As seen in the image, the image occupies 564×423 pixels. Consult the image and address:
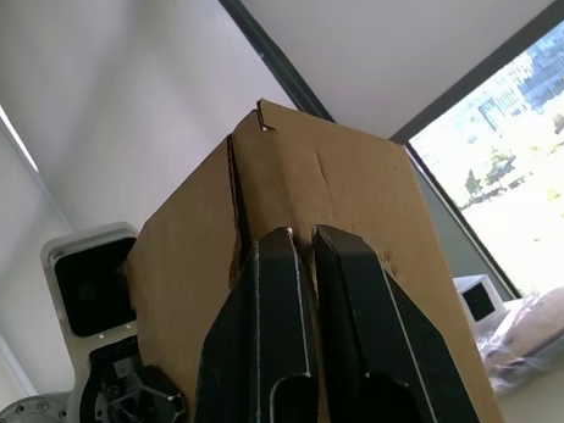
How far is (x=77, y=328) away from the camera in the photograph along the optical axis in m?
0.206

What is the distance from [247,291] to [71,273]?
0.159 meters

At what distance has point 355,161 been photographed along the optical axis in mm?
136

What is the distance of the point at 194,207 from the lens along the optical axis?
13.6cm

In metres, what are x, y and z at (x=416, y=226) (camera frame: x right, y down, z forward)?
(0.044, 0.005, 0.155)

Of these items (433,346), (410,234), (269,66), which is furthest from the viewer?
(269,66)

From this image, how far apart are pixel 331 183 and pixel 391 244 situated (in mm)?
30

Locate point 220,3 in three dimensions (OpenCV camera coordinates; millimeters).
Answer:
(-145, -490, 1110)

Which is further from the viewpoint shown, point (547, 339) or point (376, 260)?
point (547, 339)

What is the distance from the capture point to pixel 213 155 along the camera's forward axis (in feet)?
0.414

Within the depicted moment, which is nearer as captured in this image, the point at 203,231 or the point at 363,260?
the point at 363,260

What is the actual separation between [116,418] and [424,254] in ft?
0.450

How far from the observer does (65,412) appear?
0.237m

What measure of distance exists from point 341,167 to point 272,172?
0.026 meters

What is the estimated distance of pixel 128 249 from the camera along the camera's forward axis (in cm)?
22.0

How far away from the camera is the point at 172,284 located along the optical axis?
0.162 m

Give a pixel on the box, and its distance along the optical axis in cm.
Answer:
(347, 200), 12.4 cm

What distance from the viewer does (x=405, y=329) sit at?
69 millimetres
